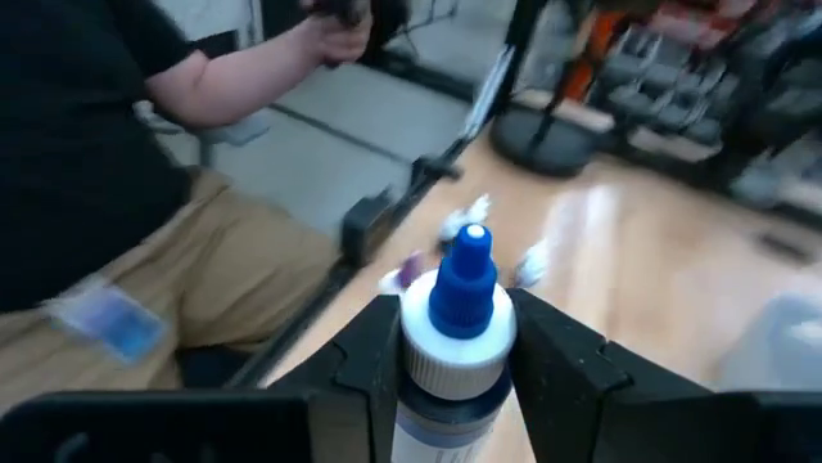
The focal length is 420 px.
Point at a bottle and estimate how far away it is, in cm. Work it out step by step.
Pixel: (457, 319)
Opposite edges: (403, 341), (510, 347)
Span in pixels = √((510 - 403)² + (347 - 341)²) = 107 px
True span ≈ 2.3 cm
Distance = focal length · true span / span in pixels = 420 · 2.3 / 107 = 9.0 cm
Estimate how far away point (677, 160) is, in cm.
65.1
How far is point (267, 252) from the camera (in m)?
0.68
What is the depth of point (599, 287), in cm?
42.6
